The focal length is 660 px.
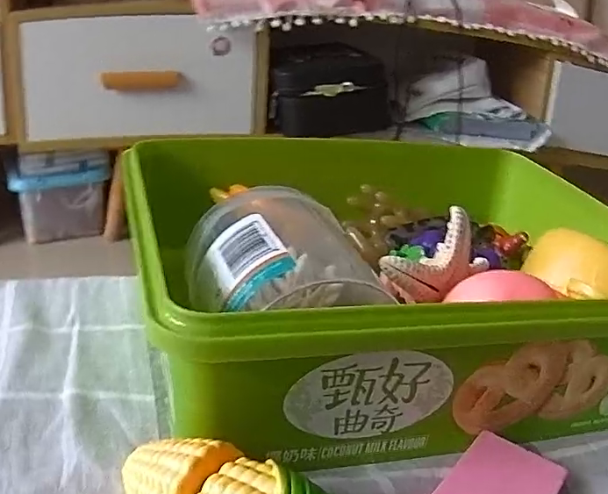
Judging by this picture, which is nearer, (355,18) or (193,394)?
(193,394)

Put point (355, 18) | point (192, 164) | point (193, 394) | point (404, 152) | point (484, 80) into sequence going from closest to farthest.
point (193, 394) → point (192, 164) → point (404, 152) → point (355, 18) → point (484, 80)

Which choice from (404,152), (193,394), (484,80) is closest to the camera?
(193,394)

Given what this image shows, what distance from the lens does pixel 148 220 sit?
0.243 m

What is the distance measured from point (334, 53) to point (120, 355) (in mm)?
933

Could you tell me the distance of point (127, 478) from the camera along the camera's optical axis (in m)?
0.185

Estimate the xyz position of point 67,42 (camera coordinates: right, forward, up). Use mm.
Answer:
(-341, 922, 323)

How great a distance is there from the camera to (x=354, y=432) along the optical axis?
217mm

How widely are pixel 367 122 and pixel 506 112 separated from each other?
281 mm

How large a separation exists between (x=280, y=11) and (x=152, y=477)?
0.909 meters

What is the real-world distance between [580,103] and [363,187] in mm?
955

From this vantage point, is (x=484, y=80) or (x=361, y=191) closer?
(x=361, y=191)

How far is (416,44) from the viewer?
119.7 centimetres

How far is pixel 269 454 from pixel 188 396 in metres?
0.036

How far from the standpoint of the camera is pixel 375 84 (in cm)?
105.0

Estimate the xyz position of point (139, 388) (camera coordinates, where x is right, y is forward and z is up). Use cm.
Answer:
(-6.5, 25.1, -5.6)

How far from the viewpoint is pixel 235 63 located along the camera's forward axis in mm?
1004

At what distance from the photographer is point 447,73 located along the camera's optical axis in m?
1.151

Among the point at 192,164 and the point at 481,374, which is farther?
the point at 192,164

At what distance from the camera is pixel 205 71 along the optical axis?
0.996 meters

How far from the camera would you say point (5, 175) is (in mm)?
1063

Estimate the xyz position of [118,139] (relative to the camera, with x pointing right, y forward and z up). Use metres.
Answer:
(-0.286, 1.008, 0.178)

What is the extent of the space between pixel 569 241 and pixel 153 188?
21.7 cm
